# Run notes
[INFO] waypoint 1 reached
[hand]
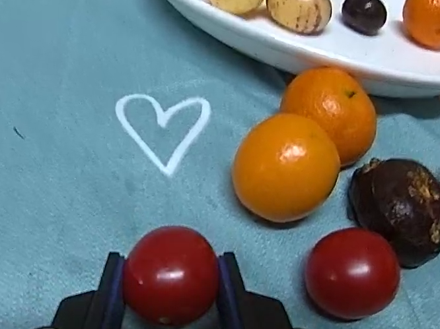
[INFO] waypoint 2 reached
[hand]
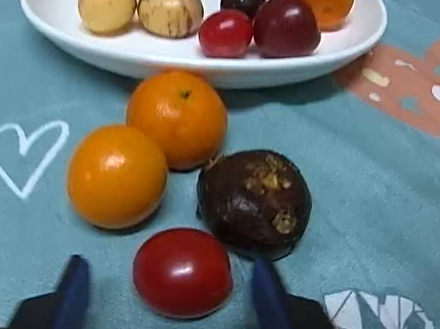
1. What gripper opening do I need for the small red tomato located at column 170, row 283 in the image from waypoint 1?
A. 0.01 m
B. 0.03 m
B
